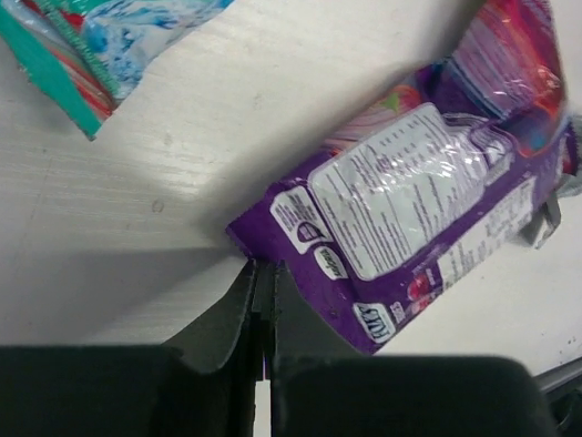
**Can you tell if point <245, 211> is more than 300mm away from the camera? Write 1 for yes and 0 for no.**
0

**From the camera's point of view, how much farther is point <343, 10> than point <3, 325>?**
32mm

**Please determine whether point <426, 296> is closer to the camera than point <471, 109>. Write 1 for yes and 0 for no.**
0

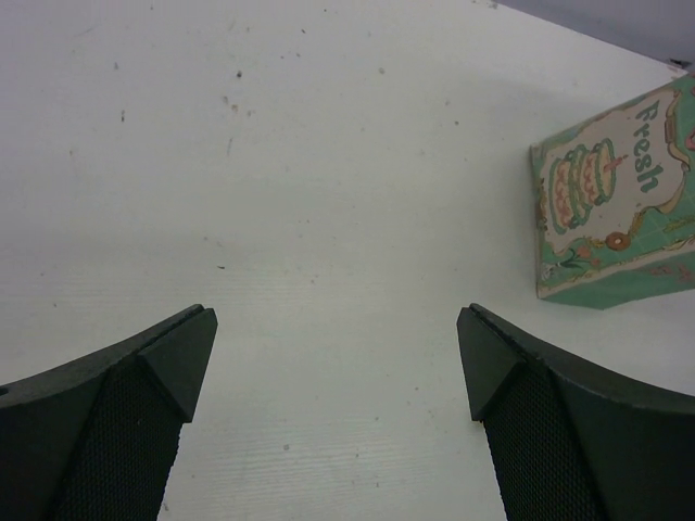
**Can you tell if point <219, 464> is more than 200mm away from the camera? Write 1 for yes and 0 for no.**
1

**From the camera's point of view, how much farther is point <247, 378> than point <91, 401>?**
275mm

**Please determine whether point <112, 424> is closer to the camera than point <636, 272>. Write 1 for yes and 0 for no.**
1

